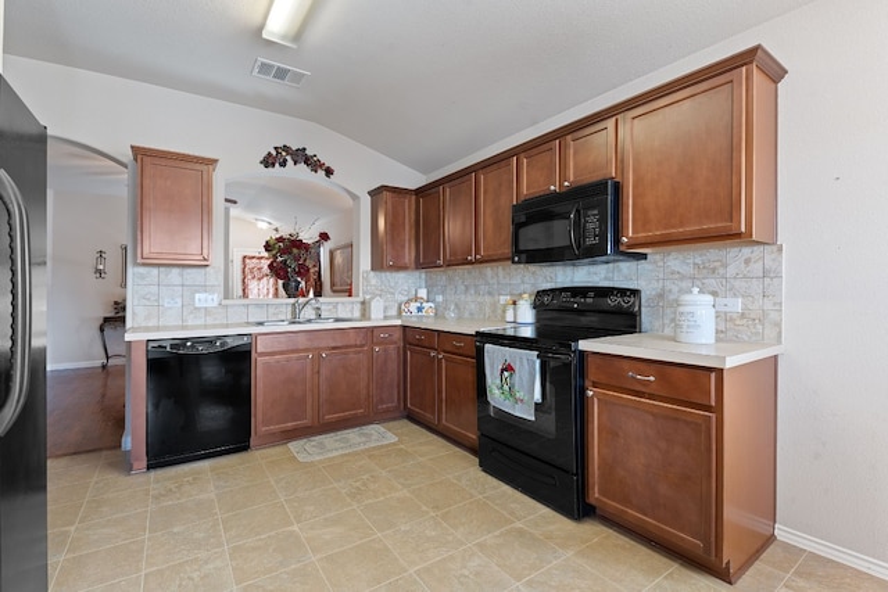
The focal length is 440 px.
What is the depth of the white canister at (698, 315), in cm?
204.7
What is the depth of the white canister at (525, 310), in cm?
328.5
